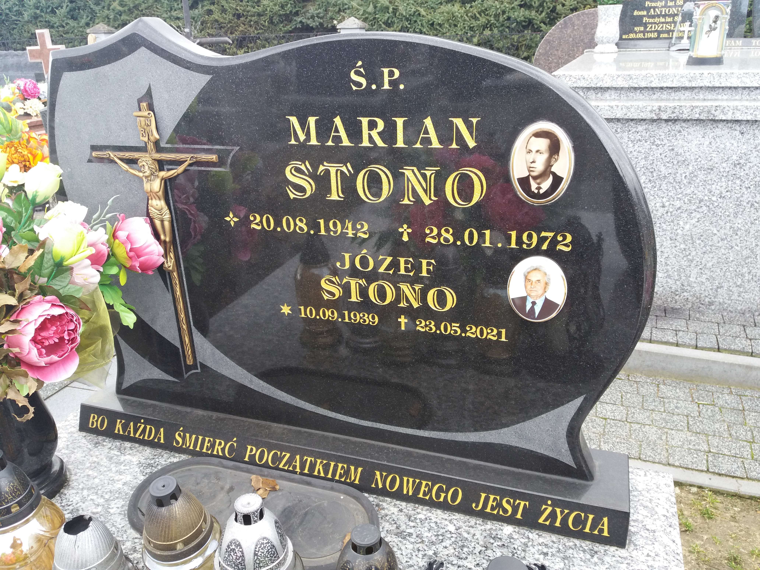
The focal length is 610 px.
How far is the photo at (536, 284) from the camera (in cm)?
98.1
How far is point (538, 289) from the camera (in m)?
0.980
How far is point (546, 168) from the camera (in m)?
0.905
